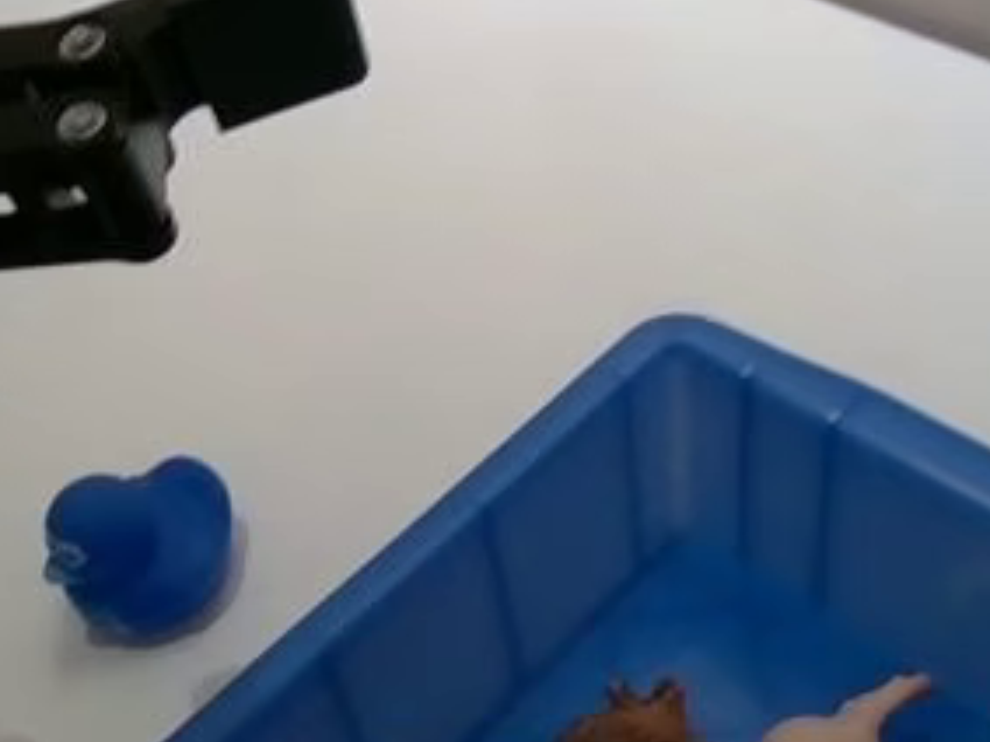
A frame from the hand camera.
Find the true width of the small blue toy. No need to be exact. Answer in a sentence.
I'd say 48 millimetres.
